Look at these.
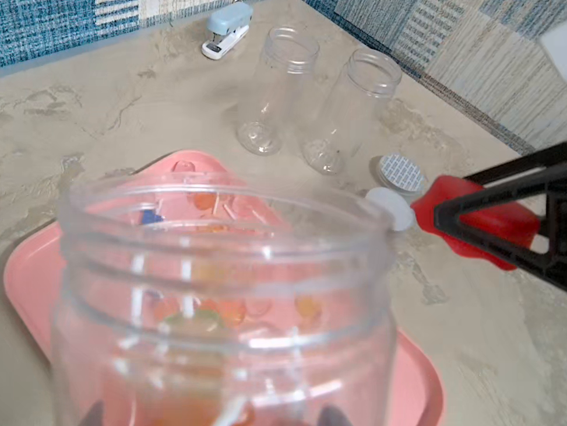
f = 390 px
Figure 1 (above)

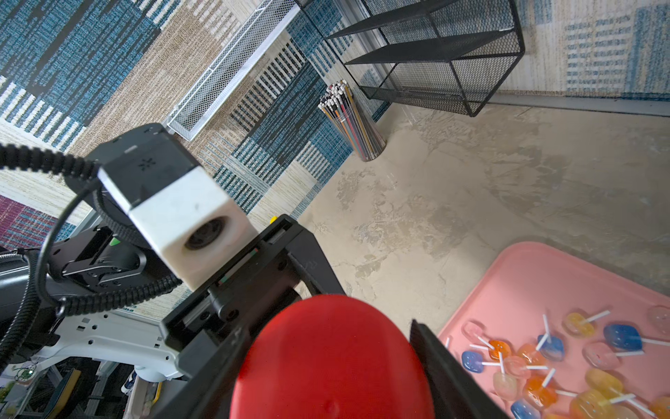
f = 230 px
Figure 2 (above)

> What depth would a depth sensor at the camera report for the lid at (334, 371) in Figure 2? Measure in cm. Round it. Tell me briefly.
It's roughly 8 cm from the lens.
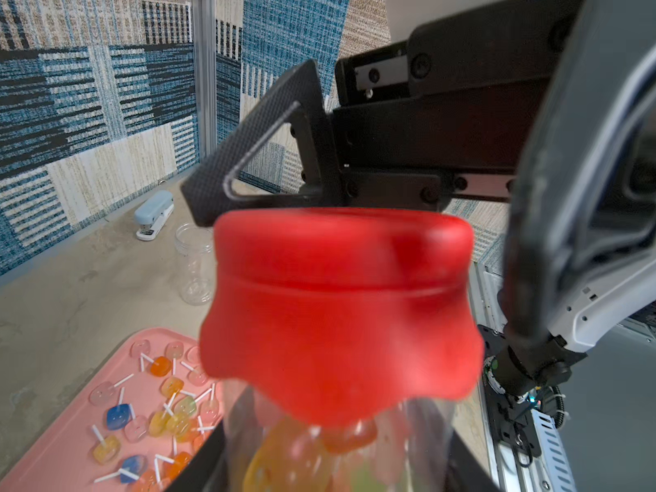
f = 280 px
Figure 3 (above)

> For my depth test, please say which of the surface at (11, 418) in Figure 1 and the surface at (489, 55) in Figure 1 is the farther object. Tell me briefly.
Looks like the surface at (489, 55) in Figure 1.
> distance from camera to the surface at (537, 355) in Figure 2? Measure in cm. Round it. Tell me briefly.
It's about 25 cm away.
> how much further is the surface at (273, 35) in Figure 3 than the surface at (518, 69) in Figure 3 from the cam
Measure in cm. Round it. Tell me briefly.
48 cm more distance.
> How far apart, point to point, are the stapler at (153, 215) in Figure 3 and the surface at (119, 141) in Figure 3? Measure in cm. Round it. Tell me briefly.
Around 16 cm.
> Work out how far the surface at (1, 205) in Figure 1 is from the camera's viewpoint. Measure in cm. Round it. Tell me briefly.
Roughly 30 cm from the viewpoint.
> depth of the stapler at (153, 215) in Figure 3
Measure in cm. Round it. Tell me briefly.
About 49 cm from the camera.
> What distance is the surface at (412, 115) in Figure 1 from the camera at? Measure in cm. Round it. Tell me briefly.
The surface at (412, 115) in Figure 1 sits about 58 cm away.
